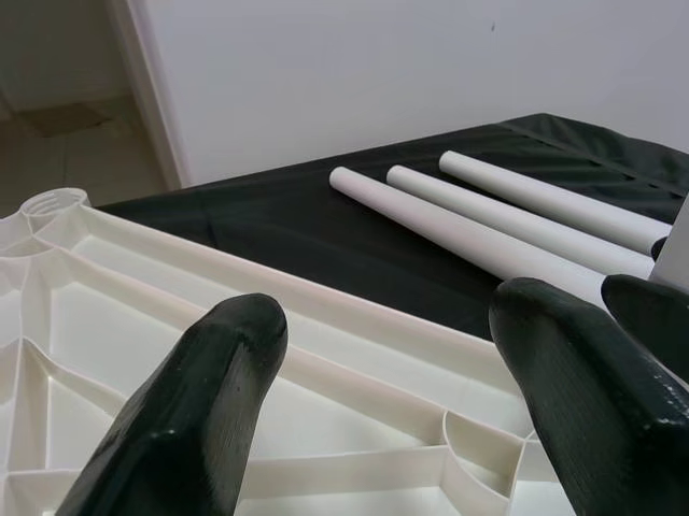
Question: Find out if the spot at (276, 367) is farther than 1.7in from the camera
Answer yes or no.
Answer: yes

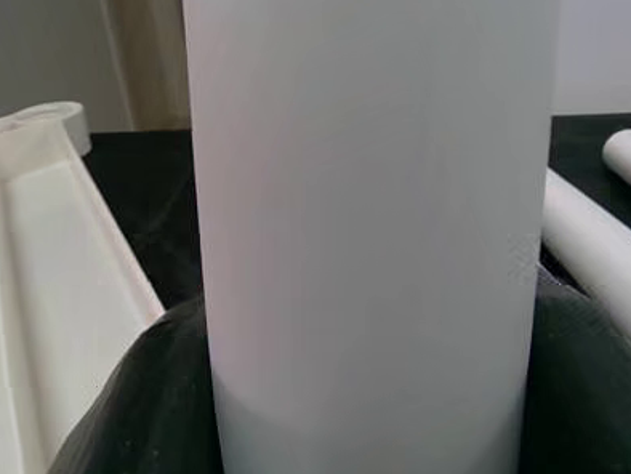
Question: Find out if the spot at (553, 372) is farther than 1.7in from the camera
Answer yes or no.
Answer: yes

